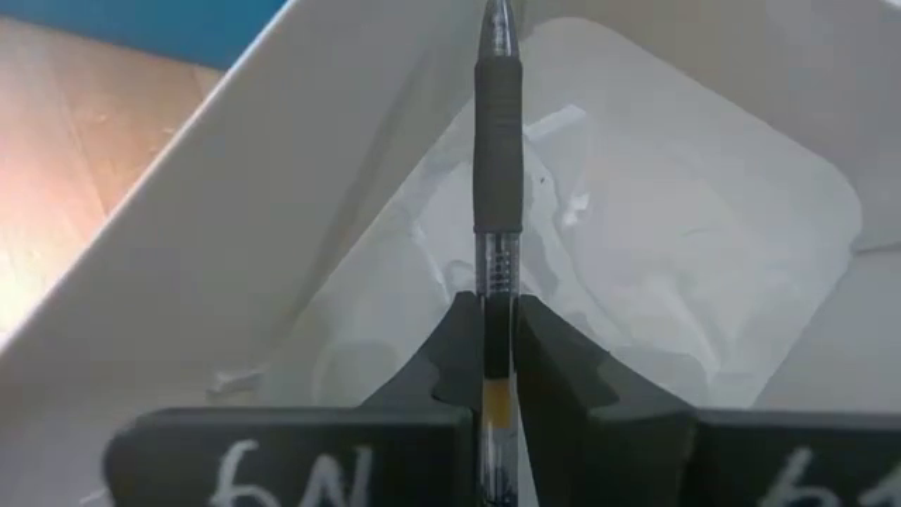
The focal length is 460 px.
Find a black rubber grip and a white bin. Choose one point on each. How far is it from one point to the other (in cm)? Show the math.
Black rubber grip: pixel (499, 69), depth ≈ 9.2 cm
White bin: pixel (186, 290), depth ≈ 9.7 cm
Offset in the image plane ≈ 8.0 cm
Depth offset = 9.7 − 9.2 = 0.5 cm
Distance = √(offset in the image plane² + depth offset²) = √(8.0² + 0.5²) = 8.0 cm
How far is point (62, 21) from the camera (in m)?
0.164
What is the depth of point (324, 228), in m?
0.131
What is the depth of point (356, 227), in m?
0.145
